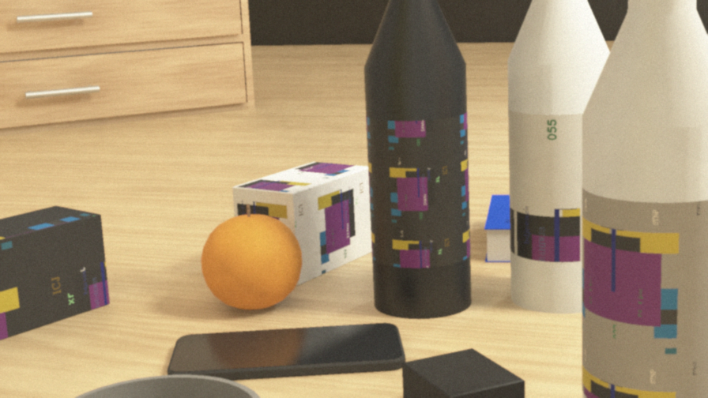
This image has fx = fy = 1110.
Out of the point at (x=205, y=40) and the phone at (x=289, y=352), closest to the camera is the phone at (x=289, y=352).
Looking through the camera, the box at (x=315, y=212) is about 93.4 cm away.
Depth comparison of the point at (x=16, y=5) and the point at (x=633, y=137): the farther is the point at (x=16, y=5).
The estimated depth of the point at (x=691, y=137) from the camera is 51.4 cm.
